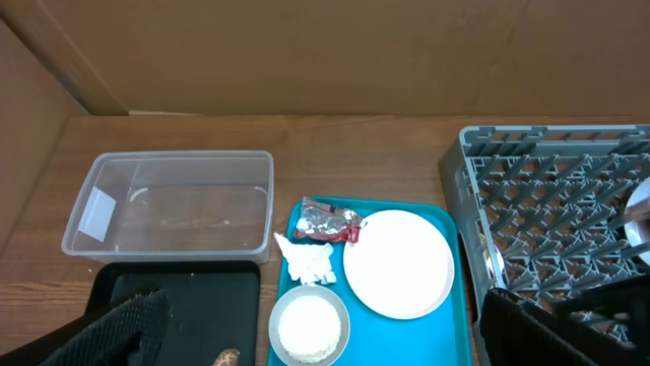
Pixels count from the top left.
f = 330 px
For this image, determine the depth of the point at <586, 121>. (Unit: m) 0.733 m.
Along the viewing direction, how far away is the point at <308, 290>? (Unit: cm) The camera is 52.9 cm from the point at <308, 290>.
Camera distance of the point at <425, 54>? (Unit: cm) Roughly 60.3 cm from the viewpoint.
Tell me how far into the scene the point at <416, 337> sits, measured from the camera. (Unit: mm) Around 518 mm.
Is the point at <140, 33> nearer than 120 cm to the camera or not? Yep.
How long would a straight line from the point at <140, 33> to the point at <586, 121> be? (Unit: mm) My estimate is 936 mm.
